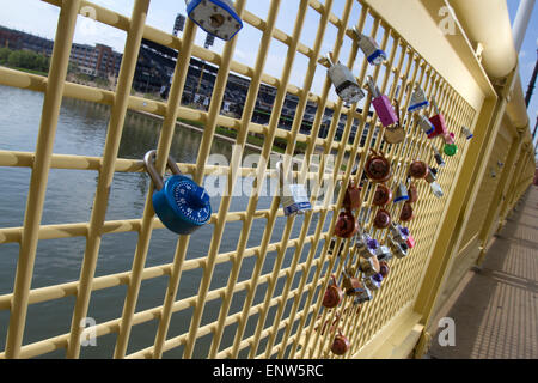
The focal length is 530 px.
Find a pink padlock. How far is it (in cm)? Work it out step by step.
Pixel: (381, 104)
Edge pixels: (367, 77), (391, 123)
Size in the image = sqrt((391 - 367)^2 + (123 - 77)^2) = 52 px
Real size ≈ 7.6 cm
Depth = focal length * real size / size in the image = 530 * 7.6 / 52 = 77.5 cm
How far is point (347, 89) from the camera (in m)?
0.636
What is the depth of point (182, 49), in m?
0.485
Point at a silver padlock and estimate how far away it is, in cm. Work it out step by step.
Pixel: (292, 195)
Edge pixels: (277, 163), (301, 213)
Size in the image = sqrt((301 - 277)^2 + (213 - 163)^2) = 55 px
Real size ≈ 6.6 cm
Depth = focal length * real size / size in the image = 530 * 6.6 / 55 = 63.6 cm
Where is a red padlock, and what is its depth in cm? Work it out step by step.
Pixel: (378, 166)
Edge pixels: (371, 149), (384, 181)
Size in the image = sqrt((384 - 371)^2 + (181 - 149)^2) = 35 px
Real size ≈ 5.6 cm
Depth = focal length * real size / size in the image = 530 * 5.6 / 35 = 84.8 cm
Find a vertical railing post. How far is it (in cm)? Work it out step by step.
Pixel: (459, 207)
Edge pixels: (416, 356), (514, 71)
Size in the image = sqrt((514 - 416)^2 + (356 - 71)^2) = 301 px
Real size ≈ 99.0 cm
Depth = focal length * real size / size in the image = 530 * 99.0 / 301 = 174.3 cm
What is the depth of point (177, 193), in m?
0.482
